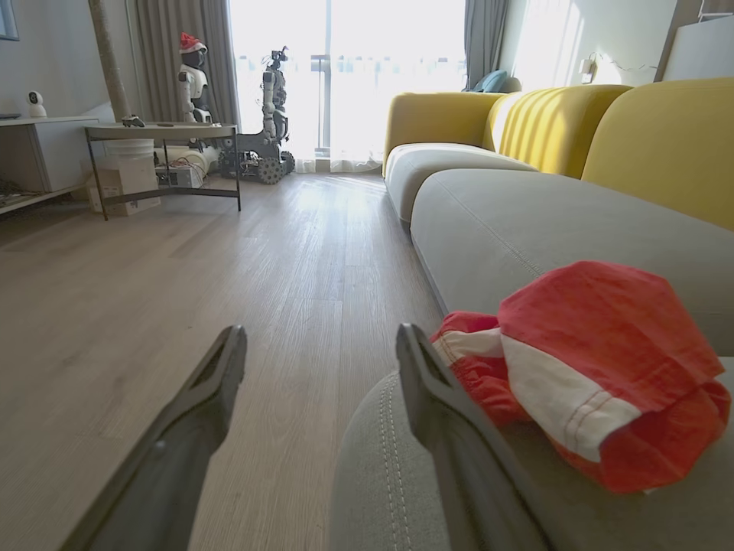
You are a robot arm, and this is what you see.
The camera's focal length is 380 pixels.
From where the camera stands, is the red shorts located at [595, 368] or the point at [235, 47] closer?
That would be the red shorts located at [595, 368].

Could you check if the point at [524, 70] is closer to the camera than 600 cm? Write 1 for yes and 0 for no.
1

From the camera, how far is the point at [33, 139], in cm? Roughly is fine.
I'd estimate 162 cm.

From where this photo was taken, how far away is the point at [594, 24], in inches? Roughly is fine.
Somewhere near 83 in.

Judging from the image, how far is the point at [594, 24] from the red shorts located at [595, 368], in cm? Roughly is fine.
approx 256 cm

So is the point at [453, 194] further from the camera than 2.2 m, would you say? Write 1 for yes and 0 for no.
0

